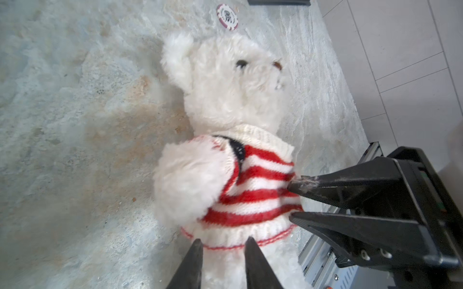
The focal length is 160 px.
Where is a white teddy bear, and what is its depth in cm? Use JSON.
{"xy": [224, 175], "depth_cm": 11.4}
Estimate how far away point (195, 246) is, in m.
0.085
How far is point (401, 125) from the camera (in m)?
0.484
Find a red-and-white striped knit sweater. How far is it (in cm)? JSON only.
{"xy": [253, 208], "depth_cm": 12.3}
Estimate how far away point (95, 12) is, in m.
0.173
